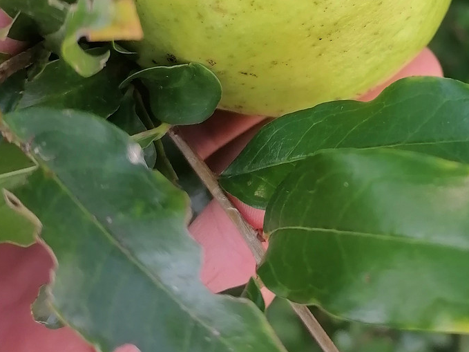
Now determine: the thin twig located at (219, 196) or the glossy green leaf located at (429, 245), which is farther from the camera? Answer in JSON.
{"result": "thin twig"}

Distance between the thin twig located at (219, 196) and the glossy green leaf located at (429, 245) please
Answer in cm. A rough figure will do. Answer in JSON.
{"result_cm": 6}

